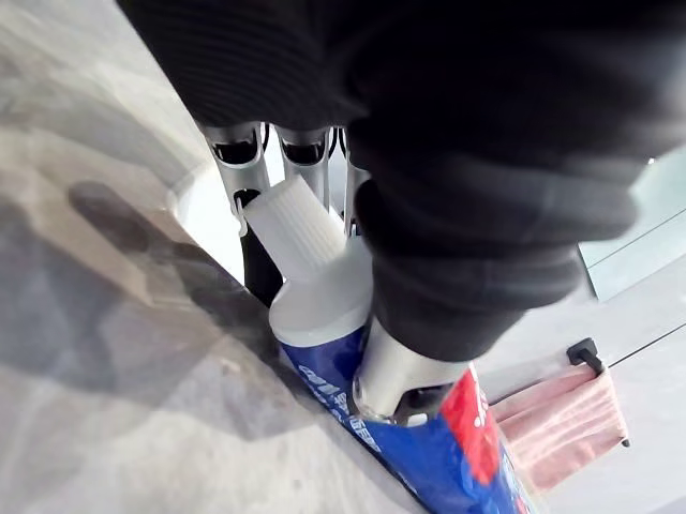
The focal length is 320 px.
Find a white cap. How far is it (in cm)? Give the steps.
Pixel: (294, 227)
Endpoints: (266, 190), (323, 267)
Size in pixels = √((323 - 266)² + (267 - 190)²) = 96 px
Actual size ≈ 2.6 cm
Depth = focal length · actual size / size in pixels = 320 · 2.6 / 96 = 8.7 cm
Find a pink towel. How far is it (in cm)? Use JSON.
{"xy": [577, 428], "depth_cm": 84.6}
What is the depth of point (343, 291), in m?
0.085
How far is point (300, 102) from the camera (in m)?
0.066
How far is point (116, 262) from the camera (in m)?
0.071
